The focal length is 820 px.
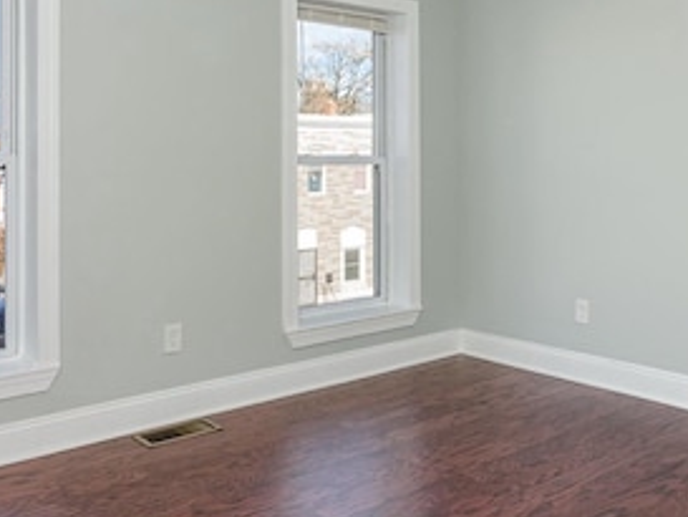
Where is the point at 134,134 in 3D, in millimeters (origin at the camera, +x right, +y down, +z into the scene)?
(-936, -569, 3747)

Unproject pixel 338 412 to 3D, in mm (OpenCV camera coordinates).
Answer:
(-11, 721, 4087)

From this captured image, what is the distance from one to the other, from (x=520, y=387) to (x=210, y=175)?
77.7 inches

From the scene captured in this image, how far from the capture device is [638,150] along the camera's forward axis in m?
4.06

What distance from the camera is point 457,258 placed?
16.8ft

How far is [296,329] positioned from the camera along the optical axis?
4382 millimetres

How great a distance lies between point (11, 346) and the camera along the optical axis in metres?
3.73

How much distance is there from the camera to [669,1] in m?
3.83

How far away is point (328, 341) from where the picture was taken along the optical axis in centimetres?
454

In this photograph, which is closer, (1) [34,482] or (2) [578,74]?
(1) [34,482]

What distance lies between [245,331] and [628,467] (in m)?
1.91

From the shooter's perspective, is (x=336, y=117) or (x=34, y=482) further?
(x=336, y=117)

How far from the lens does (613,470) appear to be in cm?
329

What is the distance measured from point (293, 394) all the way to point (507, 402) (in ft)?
3.59

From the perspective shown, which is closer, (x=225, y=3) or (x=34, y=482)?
(x=34, y=482)

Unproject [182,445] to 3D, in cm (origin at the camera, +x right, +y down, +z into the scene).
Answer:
(-67, 77, 370)

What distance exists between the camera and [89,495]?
10.6ft

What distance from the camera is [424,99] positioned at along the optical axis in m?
4.86

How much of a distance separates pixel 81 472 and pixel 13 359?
609mm

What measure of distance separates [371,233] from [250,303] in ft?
3.40

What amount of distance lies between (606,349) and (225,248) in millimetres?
2056

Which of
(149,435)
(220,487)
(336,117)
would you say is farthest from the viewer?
(336,117)

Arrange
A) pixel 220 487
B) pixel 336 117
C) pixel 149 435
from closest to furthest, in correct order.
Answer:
pixel 220 487, pixel 149 435, pixel 336 117
